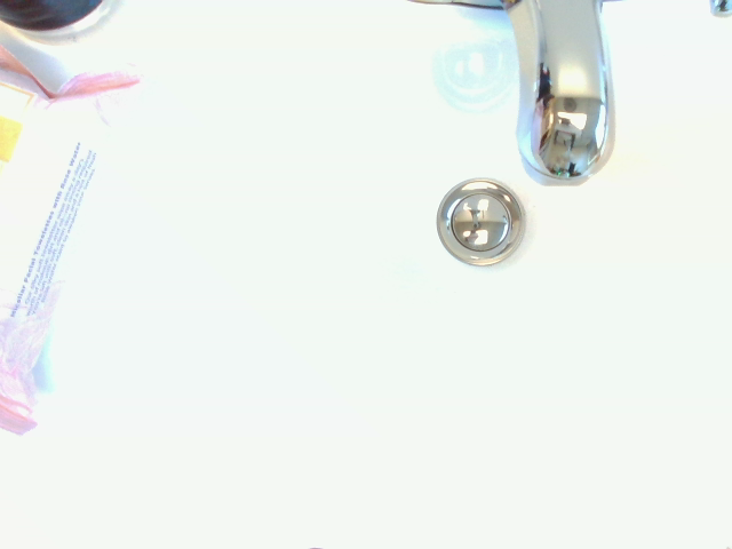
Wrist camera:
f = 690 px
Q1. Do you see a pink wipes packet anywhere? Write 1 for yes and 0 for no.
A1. 1

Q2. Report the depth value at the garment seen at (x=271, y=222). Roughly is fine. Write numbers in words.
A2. not in this picture

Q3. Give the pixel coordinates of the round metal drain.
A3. (x=480, y=221)

